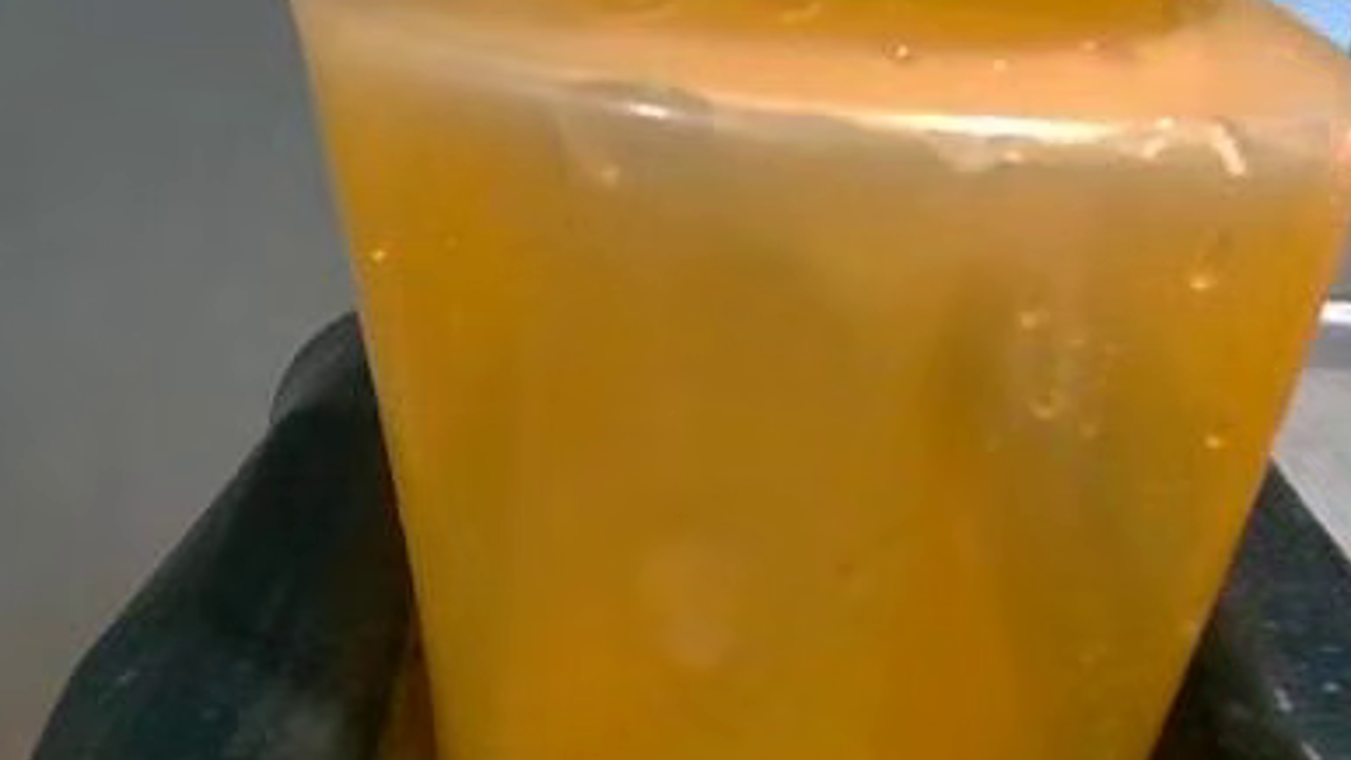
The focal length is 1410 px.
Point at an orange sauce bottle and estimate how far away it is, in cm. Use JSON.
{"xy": [831, 499], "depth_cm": 5.6}
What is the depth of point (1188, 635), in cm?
6.0
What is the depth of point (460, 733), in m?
0.07
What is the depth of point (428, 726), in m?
0.07
